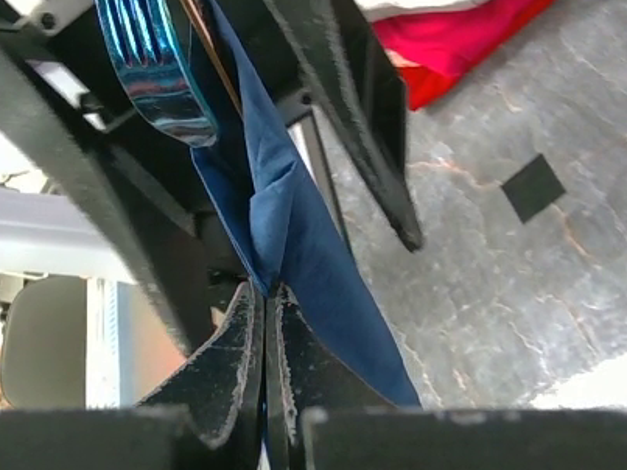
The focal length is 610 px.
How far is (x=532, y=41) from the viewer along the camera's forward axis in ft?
1.50

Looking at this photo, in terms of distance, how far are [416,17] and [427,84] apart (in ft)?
0.18

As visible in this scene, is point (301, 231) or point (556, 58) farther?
point (556, 58)

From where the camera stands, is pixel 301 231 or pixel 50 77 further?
pixel 50 77

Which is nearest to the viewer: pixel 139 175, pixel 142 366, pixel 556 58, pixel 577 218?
pixel 139 175

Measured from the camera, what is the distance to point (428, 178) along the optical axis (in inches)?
19.98

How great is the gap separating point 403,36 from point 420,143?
3.55 inches

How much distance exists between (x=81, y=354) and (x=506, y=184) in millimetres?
1242

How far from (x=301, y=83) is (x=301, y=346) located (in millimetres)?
141

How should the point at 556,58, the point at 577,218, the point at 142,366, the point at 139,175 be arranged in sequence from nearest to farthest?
the point at 139,175 < the point at 577,218 < the point at 556,58 < the point at 142,366

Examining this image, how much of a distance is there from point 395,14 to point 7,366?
1333 mm

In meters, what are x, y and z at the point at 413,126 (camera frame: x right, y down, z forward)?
(0.086, -0.094, 0.533)

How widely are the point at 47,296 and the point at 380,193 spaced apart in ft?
4.85

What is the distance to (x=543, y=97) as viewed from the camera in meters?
0.44

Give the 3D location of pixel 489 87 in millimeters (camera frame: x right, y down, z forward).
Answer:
(136, -115, 478)

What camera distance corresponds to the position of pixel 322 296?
5.95 inches

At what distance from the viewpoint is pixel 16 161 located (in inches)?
13.50

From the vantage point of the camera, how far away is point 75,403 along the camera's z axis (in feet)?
4.59

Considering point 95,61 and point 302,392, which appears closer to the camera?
point 302,392

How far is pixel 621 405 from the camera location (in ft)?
1.18

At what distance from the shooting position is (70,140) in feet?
0.59

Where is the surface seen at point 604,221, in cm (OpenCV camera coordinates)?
(18.0, -0.8, 38.7)

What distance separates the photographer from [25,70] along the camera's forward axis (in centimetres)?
17.7
